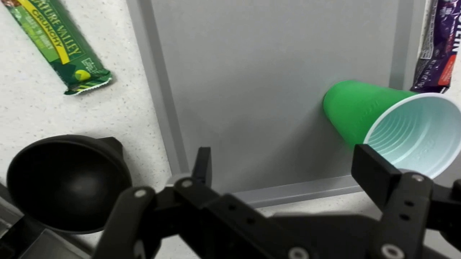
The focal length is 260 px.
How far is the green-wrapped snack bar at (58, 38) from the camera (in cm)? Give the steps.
Physical size ≈ 4.2 cm
Edge pixels: (40, 51), (75, 27)
Apparent size = √((75 - 40)² + (51 - 27)²) = 42 px
Depth = focal length · physical size / apparent size = 260 · 4.2 / 42 = 26.0 cm
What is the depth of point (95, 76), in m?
0.280
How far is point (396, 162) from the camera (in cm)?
26.7
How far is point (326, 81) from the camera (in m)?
0.319
